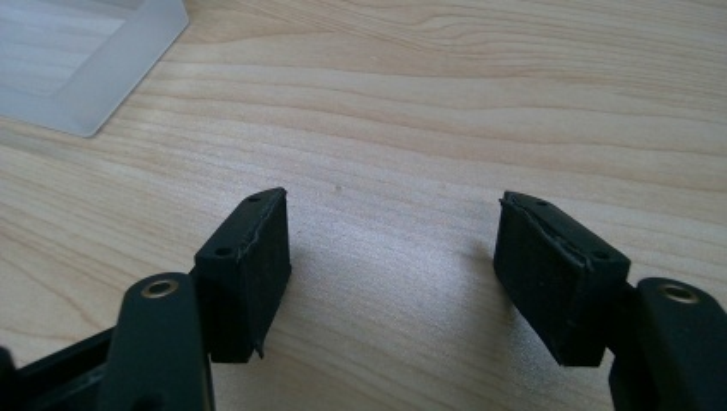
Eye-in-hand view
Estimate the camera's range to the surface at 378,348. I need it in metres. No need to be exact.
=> 0.10 metres.
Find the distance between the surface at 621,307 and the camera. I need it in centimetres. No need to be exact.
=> 6 centimetres.
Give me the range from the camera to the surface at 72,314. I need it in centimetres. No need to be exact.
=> 10 centimetres.
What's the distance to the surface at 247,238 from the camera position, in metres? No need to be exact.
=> 0.07 metres.
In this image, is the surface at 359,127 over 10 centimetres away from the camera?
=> Yes.
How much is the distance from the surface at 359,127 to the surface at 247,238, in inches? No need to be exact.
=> 3 inches.
